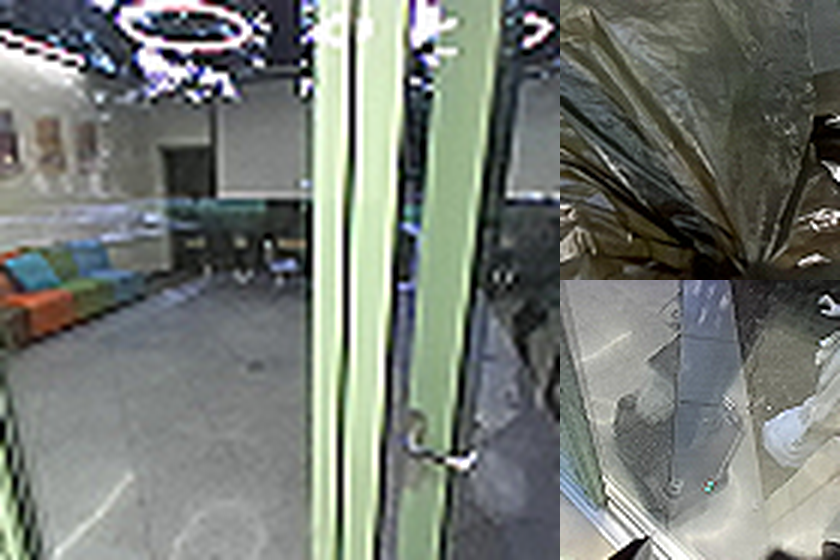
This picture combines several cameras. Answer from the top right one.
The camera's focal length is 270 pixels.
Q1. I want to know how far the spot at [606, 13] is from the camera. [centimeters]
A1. 12.3 cm

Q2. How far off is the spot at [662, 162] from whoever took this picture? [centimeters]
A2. 12.2 cm

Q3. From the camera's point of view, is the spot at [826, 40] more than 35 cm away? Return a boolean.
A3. true

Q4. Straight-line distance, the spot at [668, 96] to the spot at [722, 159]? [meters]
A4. 0.037 m

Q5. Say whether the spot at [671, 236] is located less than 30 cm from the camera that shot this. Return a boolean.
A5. true

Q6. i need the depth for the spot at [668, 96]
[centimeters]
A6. 12.1 cm

